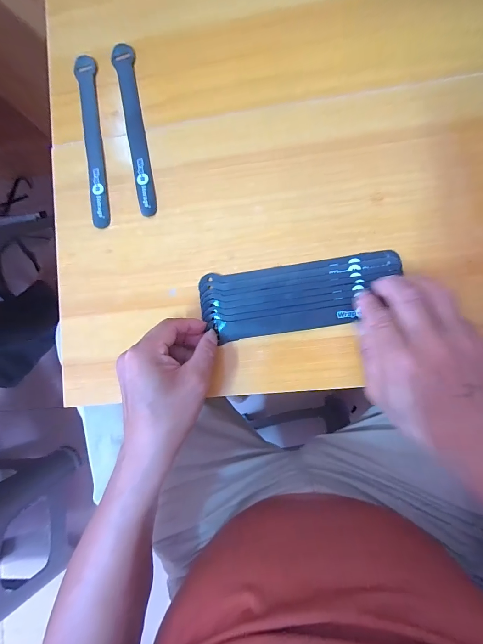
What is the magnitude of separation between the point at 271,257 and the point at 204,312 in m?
0.09

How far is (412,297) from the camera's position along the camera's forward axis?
239 mm

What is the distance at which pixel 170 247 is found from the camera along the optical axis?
0.33m

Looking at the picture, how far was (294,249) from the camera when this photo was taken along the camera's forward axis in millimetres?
313

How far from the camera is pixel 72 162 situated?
0.34 metres

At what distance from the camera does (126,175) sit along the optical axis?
0.34m

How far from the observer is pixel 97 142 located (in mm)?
349

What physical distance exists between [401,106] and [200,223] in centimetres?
23.4

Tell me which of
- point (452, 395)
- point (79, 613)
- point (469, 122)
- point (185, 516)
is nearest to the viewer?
point (452, 395)

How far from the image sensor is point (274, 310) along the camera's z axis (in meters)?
0.31

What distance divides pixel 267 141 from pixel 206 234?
0.12m

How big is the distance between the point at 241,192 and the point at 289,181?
52mm

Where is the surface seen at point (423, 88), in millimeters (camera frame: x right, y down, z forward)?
(182, -233, 303)

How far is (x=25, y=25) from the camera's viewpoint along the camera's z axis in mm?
503

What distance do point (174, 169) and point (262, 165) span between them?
0.10 meters

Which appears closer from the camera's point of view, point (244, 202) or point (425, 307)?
point (425, 307)

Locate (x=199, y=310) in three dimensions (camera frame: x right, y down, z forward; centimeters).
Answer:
(-4.4, -1.2, 31.8)

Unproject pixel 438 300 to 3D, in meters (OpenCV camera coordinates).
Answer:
(0.150, -0.016, 0.231)

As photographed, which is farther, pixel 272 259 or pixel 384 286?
pixel 272 259

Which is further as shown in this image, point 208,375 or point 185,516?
point 185,516

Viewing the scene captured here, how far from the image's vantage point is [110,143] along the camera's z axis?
0.35 m

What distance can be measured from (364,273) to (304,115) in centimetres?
18.0

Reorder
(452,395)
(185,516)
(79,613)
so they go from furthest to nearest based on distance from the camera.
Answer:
(185,516) > (79,613) > (452,395)
